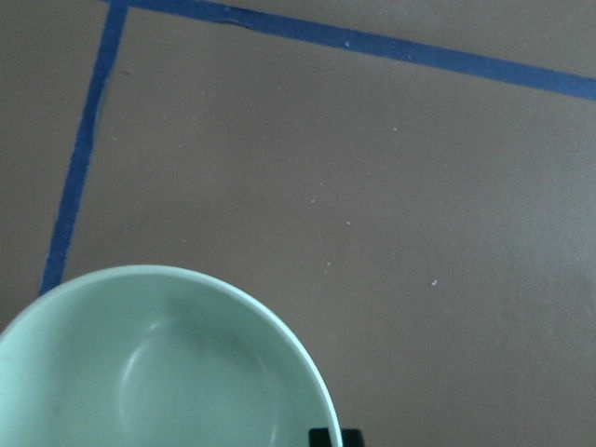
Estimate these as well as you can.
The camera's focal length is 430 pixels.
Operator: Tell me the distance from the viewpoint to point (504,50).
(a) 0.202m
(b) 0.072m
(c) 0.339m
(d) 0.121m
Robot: a
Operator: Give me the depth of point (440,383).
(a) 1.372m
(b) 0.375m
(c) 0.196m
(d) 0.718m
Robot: c
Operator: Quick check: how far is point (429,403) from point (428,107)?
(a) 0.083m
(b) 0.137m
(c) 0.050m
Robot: b
